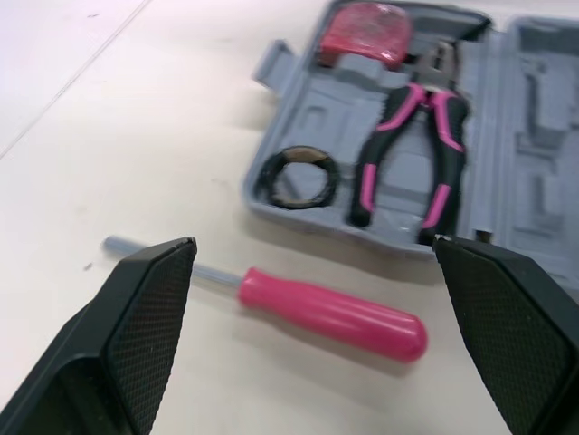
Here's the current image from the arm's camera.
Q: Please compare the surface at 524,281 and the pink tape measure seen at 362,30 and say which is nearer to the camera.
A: It looks like the surface at 524,281 is nearer.
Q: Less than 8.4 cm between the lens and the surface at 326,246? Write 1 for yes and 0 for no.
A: 0
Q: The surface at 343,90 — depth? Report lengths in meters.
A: 0.250 m or so.
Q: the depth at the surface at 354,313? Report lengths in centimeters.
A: About 15.9 cm from the camera.
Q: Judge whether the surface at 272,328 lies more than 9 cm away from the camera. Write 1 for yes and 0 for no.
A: 1
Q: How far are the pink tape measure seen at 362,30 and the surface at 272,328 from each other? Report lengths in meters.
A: Around 0.216 m.
